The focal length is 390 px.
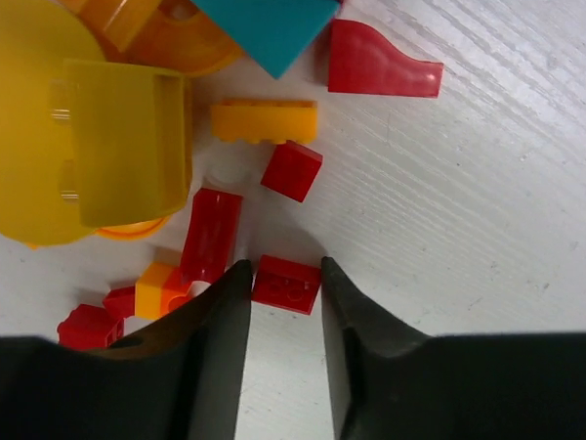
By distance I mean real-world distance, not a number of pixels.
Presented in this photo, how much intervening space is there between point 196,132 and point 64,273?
3.41 inches

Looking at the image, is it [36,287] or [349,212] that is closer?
[349,212]

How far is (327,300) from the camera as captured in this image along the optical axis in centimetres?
11.4

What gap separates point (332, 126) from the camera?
129 mm

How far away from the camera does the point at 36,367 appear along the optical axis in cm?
3.4

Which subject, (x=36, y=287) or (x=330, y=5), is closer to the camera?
(x=330, y=5)

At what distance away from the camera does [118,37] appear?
106mm

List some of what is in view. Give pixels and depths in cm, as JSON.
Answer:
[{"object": "longer red brick", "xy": [211, 236], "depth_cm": 13.8}, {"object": "small red plastic brick", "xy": [286, 284], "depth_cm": 14.7}]

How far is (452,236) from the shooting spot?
0.143 meters

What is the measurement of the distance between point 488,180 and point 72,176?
12.6 centimetres

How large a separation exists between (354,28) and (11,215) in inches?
4.11

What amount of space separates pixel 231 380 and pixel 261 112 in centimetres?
7.5

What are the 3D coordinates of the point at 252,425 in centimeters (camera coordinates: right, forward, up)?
(-2.0, 19.3, -10.3)

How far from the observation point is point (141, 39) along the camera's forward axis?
112 millimetres

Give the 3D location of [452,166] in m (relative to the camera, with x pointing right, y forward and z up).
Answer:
(0.055, 0.132, 0.018)

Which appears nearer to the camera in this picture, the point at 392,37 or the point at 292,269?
the point at 392,37

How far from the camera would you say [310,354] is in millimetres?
171

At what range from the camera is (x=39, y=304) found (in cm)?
17.0
